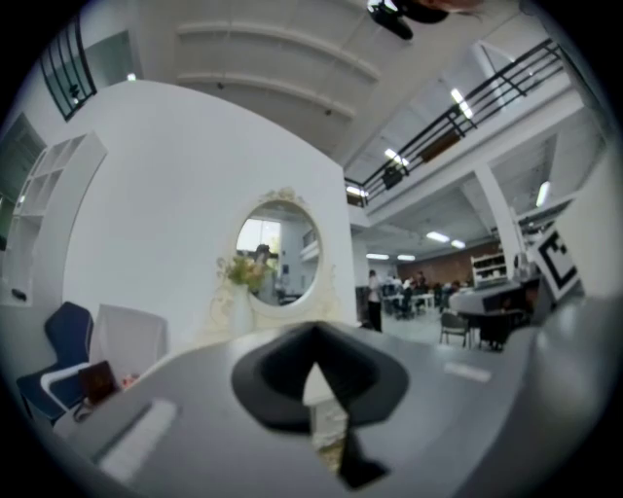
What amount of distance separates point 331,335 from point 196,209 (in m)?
0.83

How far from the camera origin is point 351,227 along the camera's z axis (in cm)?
321.6

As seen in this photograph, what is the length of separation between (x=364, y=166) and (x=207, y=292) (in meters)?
6.03

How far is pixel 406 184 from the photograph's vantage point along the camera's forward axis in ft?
7.33

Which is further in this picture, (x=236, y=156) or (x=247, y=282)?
(x=236, y=156)

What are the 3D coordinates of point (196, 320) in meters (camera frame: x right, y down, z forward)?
(-0.508, 0.306, 0.509)

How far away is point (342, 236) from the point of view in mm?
925

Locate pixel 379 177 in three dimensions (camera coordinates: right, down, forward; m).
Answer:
(1.716, -1.885, 3.344)

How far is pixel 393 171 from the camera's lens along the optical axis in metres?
2.85

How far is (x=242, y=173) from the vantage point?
743mm

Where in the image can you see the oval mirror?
[276, 250]

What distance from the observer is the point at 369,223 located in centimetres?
322.7

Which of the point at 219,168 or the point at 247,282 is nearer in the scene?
the point at 247,282

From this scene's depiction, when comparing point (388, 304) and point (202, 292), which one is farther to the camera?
point (388, 304)

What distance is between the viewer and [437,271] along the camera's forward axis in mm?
5224

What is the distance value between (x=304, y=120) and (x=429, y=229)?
5274mm

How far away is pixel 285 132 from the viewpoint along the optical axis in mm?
981

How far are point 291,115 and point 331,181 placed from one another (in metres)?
4.59
